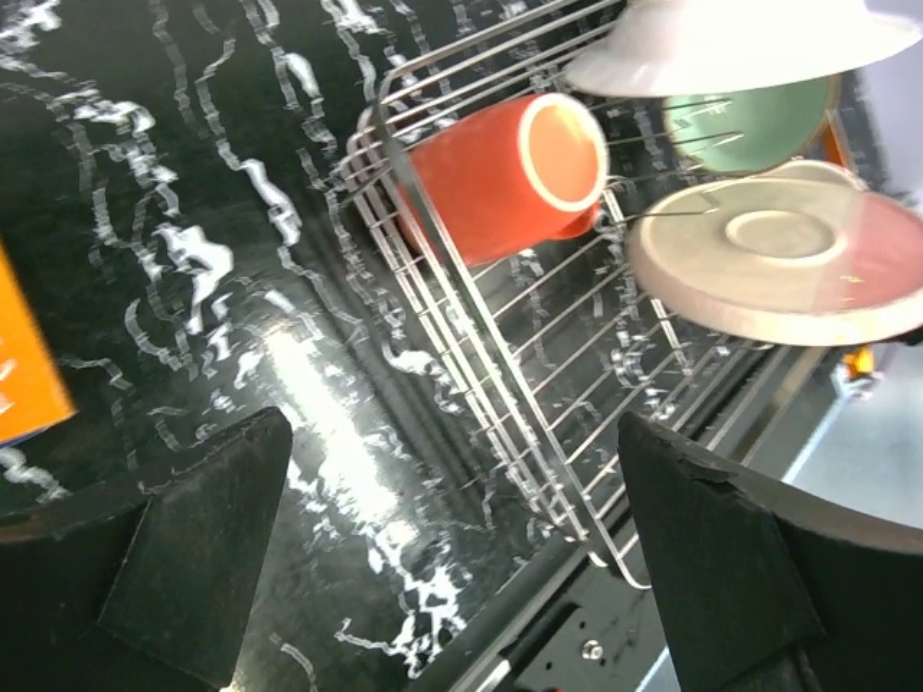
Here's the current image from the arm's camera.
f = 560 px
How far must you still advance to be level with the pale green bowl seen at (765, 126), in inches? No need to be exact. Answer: Around 14 in to go.
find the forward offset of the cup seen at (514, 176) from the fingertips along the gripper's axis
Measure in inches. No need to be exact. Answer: 6 in along the approach axis.
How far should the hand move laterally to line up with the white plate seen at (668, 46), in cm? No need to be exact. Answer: Approximately 12 cm right.
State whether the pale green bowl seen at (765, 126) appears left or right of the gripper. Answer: For the pale green bowl seen at (765, 126), it's right.
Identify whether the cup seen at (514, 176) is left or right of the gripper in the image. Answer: Right, as far as I can tell.
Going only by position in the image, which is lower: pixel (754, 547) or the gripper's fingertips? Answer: In the image, pixel (754, 547) appears lower than the gripper's fingertips.
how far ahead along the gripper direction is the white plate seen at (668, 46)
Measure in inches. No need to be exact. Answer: About 10 in.
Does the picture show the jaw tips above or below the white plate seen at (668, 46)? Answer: In the picture, the jaw tips are below the white plate seen at (668, 46).
